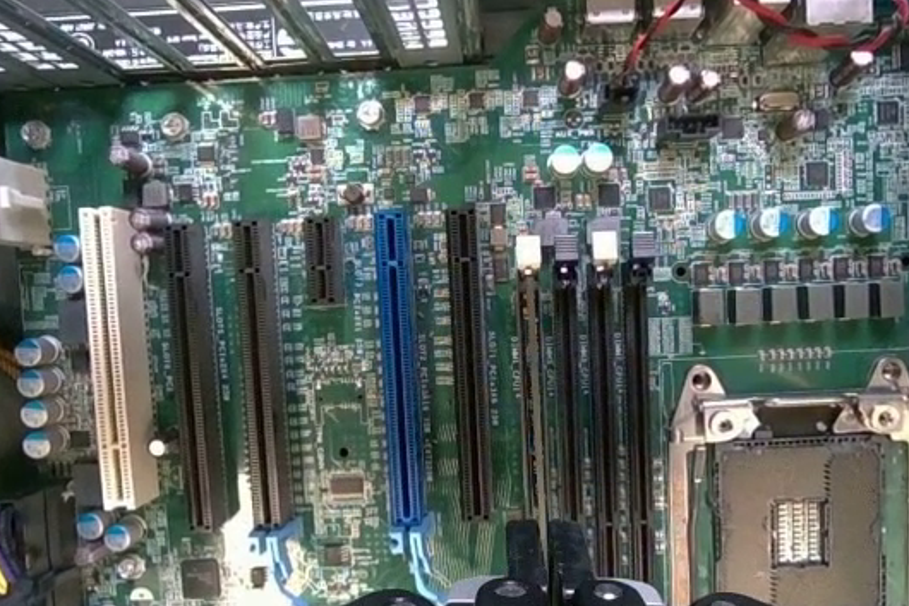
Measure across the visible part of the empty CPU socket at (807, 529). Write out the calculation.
Real size ≈ 4.9 cm
Endpoints: (719, 529), (880, 529)
Size in the image = 880 - 719 = 161 px
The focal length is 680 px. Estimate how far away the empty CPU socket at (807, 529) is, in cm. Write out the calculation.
Distance = focal length · real size / size in the image = 680 · 4.9 / 161 = 20.7 cm
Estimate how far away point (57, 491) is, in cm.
19.8
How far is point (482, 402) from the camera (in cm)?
19.8
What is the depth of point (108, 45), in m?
0.175
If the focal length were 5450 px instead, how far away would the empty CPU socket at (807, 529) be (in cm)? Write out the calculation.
Distance = focal length · real size / size in the image = 5450 · 4.9 / 161 = 165.9 cm
